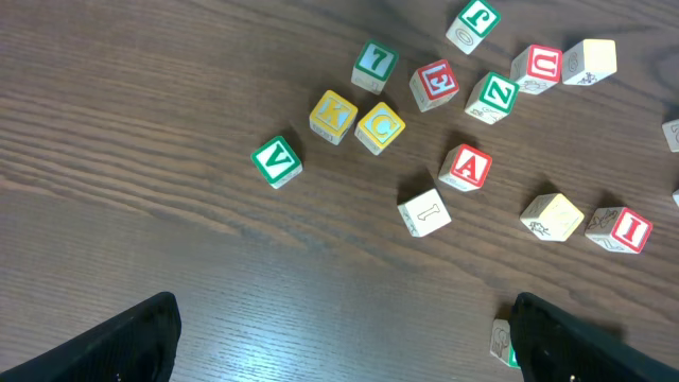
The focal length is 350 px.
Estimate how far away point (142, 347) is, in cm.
8.1
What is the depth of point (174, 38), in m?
0.311
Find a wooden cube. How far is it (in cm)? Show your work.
Position in the image: (553, 218)
Opposite edges: (536, 234), (568, 200)
Apparent span = sqrt((568 - 536)**2 + (234 - 200)**2) = 47 px
Real span ~ 3.9 cm
Distance = focal length * real span / apparent span = 350 * 3.9 / 47 = 29.0 cm
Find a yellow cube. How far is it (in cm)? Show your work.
Position in the image: (380, 126)
Opposite edges: (363, 144), (395, 112)
Apparent span = sqrt((395 - 363)**2 + (144 - 112)**2) = 45 px
Real span ~ 3.7 cm
Distance = focal length * real span / apparent span = 350 * 3.7 / 45 = 28.8 cm
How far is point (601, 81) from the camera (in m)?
0.334
